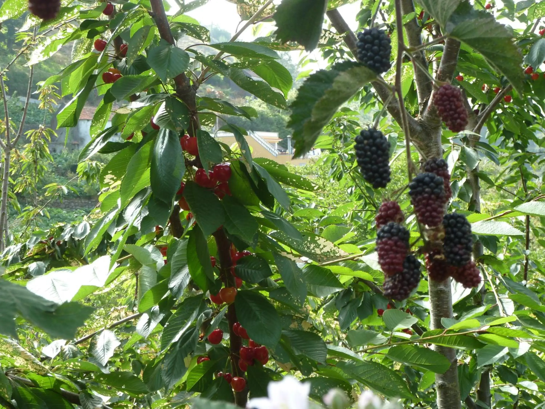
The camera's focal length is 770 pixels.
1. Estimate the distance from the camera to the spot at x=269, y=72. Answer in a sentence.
From the lens, the spot at x=269, y=72 is about 460 mm away.
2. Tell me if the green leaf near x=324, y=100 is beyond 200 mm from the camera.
yep
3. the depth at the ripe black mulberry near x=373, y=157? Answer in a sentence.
The camera sees the ripe black mulberry near x=373, y=157 at a depth of 407 mm.
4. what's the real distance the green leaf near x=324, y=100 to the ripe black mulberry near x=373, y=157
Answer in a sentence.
From the green leaf near x=324, y=100 to the ripe black mulberry near x=373, y=157 it is 40 mm.
